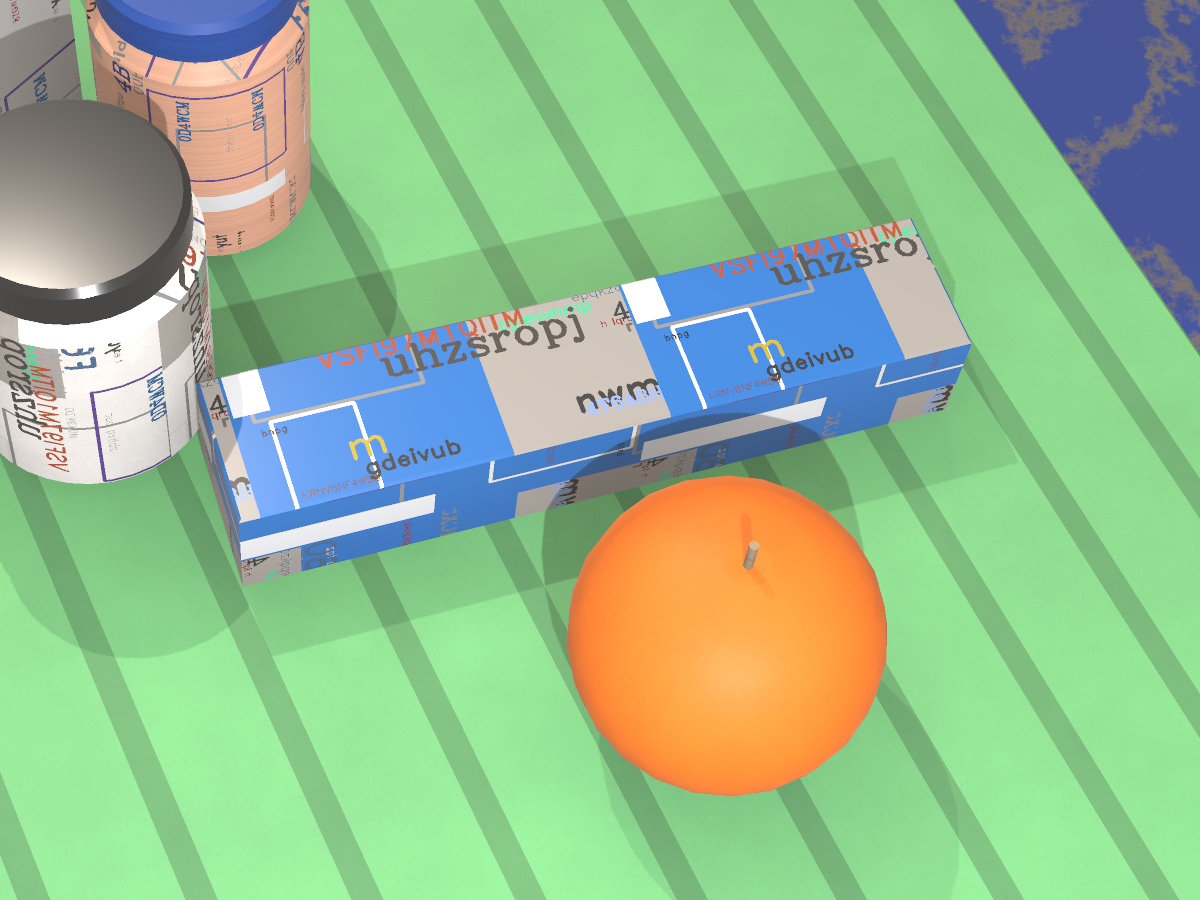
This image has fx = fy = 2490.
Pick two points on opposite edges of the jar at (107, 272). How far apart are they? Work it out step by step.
True size: about 10.7 cm
Endpoints: (107, 103), (107, 481)
Apparent size = 481 - 103 = 378 px
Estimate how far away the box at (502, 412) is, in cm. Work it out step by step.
True size: about 21.3 cm
Endpoints: (213, 485), (951, 301)
Apparent size = sqrt((951 - 213)^2 + (485 - 301)^2) = 761 px
Distance from the camera = focal length * true size / apparent size = 2490 * 21.3 / 761 = 69.7 cm
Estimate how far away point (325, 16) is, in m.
0.787
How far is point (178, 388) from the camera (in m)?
0.670
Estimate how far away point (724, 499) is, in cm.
62.7
